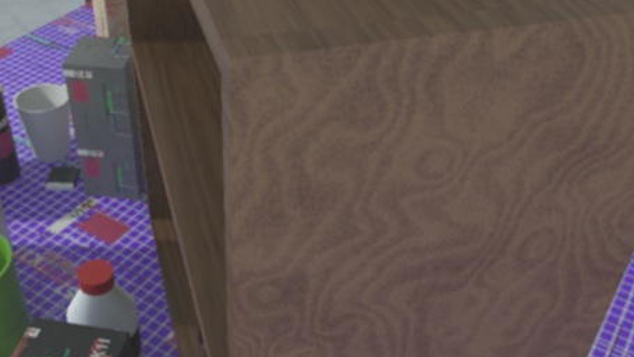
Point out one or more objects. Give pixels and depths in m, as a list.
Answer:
- cup [45,124]: 0.929 m
- box [105,116]: 0.846 m

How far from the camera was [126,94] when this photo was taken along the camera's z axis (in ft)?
2.710

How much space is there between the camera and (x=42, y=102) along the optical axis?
97.6cm

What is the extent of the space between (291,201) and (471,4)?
0.315 ft

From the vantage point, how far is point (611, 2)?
28.5cm

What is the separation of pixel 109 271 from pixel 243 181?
37.0 cm

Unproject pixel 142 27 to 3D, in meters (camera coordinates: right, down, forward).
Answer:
(-0.170, -0.147, 0.726)

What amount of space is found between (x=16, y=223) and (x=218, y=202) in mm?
438

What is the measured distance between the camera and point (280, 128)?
10.30 inches

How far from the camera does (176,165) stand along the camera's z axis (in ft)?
1.890

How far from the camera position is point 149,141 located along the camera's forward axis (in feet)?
2.645

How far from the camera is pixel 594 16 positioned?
0.275m

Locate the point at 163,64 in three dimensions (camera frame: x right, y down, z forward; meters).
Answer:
(-0.144, -0.106, 0.699)

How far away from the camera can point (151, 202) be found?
856mm
